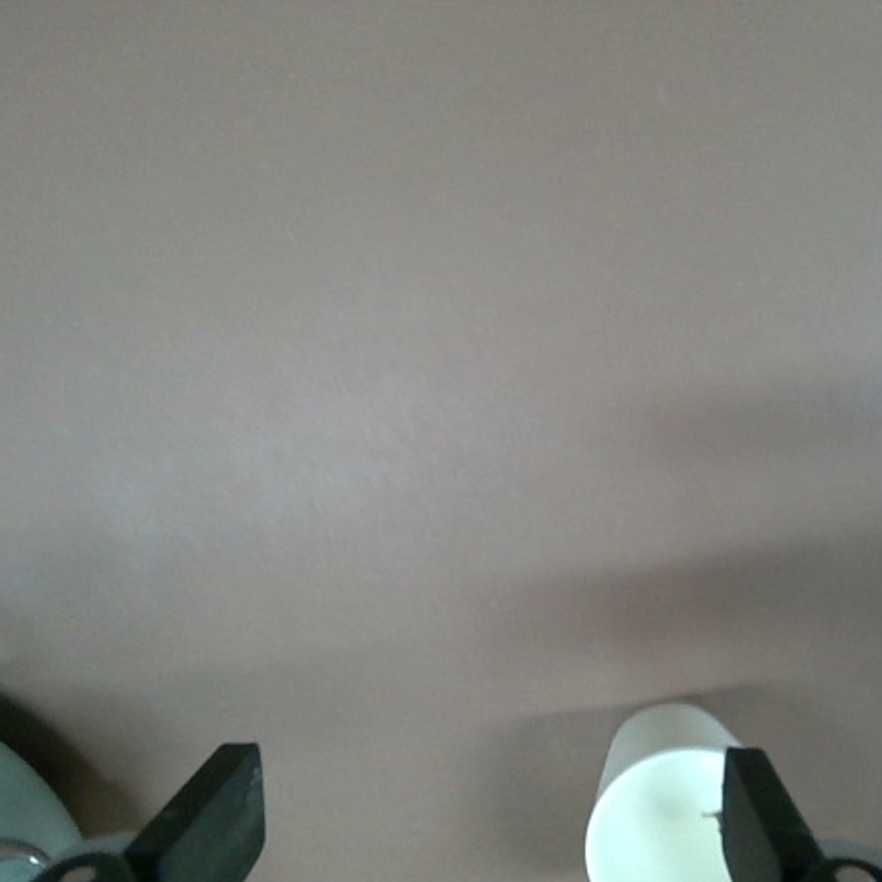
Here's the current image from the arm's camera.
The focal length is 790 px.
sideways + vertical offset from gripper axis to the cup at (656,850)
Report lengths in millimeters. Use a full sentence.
You point straight at the cup at (656,850) after moving 52 mm right and 76 mm down.

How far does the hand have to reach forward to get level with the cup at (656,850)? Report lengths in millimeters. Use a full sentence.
The axial distance from the jaws to the cup at (656,850) is 109 mm.

